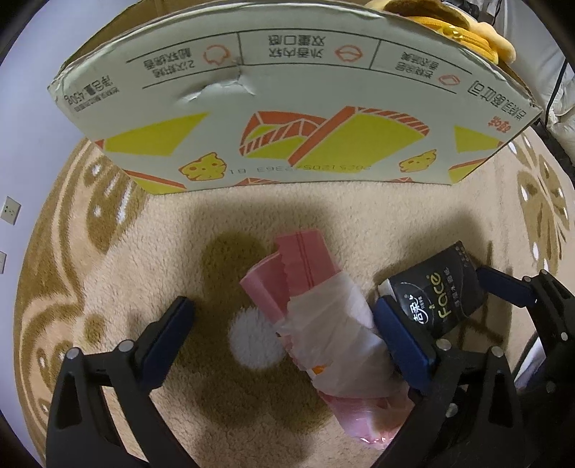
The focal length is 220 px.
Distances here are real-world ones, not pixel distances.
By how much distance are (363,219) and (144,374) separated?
12.3 cm

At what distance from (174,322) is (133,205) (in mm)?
80

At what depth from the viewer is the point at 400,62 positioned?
0.044 m

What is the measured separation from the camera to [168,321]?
0.257 feet

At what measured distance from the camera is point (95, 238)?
106 mm

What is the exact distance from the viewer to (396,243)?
109mm

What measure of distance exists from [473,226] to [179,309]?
186 millimetres

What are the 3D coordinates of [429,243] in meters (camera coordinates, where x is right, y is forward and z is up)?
(0.085, 0.111, -0.005)

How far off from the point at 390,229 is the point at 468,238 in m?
0.067

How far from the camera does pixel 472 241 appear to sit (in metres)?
0.111

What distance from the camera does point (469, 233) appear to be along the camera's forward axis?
0.112 m

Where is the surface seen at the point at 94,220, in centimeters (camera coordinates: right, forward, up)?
(-13.0, 11.0, 1.0)

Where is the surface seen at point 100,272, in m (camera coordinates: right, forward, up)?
(-0.113, 0.100, -0.023)

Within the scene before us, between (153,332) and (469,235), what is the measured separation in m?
0.186

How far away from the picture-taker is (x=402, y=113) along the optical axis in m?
0.067

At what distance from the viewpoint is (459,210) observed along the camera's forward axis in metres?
0.118

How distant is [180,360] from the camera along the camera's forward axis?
9.0cm
